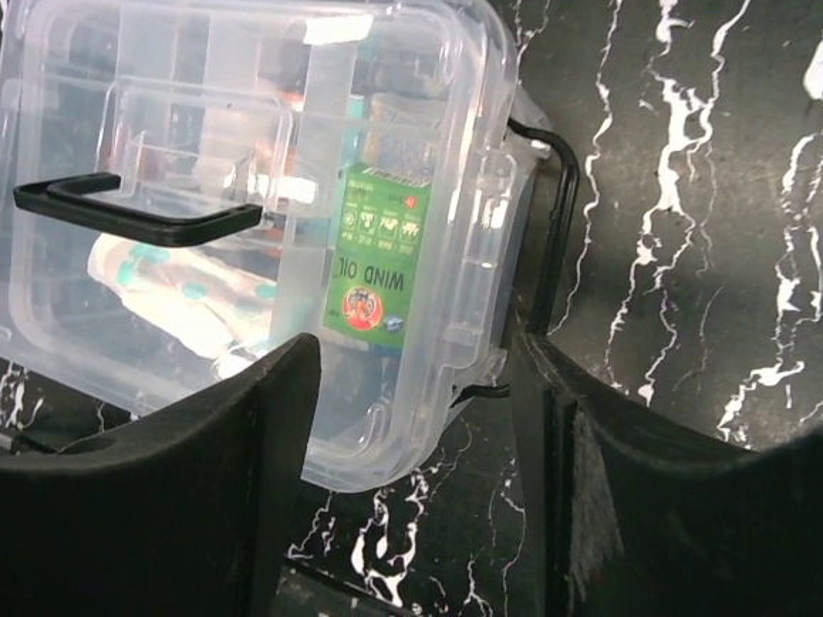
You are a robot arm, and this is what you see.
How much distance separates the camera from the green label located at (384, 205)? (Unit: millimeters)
The camera is 186 mm from the green label located at (384, 205).
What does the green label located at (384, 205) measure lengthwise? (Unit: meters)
I'd put the green label located at (384, 205) at 0.057 m.
